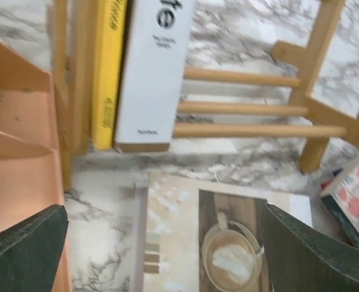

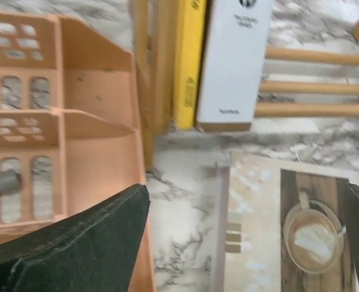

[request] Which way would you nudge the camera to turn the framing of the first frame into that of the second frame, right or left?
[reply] left
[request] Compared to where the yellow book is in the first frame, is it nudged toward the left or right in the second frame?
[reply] right
